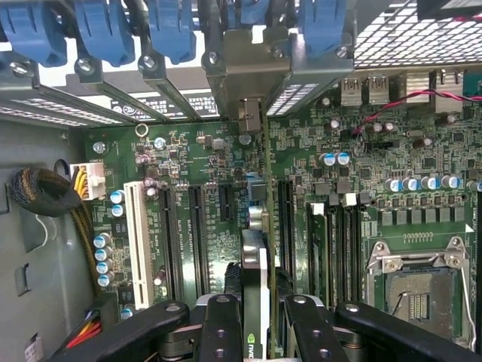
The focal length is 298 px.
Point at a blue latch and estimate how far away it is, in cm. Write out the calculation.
Location: (105, 31)
Opposite edges: (81, 38), (128, 24)
Size in the image = √((128 - 81)² + (38 - 24)²) = 49 px
Real size ≈ 1.3 cm
Distance = focal length × real size / size in the image = 298 × 1.3 / 49 = 7.9 cm
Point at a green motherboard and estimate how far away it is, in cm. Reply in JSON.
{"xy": [212, 151], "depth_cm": 20.4}
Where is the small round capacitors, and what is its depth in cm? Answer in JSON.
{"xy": [344, 158], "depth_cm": 19.9}
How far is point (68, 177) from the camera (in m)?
0.19
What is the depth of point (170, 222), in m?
0.21
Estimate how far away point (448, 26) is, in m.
0.11
